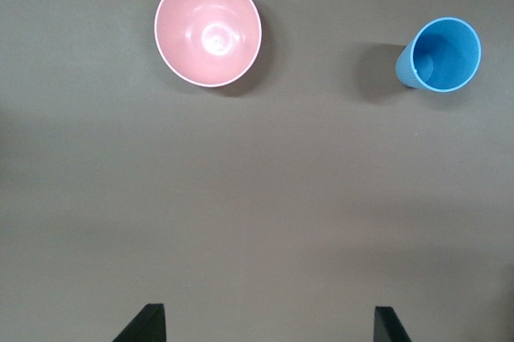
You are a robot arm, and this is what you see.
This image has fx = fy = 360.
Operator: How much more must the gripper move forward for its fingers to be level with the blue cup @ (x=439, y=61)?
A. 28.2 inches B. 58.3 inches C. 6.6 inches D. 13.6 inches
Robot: D.
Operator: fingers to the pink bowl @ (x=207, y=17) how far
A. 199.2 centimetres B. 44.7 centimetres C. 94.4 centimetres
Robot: B.
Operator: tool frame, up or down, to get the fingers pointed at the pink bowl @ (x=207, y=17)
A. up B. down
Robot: A.
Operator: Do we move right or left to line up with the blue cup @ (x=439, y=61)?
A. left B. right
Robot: B.
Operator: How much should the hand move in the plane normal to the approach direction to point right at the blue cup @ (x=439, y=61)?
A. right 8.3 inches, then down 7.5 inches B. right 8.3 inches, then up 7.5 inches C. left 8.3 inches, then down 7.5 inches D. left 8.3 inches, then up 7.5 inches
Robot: B.
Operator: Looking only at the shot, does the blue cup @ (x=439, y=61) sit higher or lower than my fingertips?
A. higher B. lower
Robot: A.
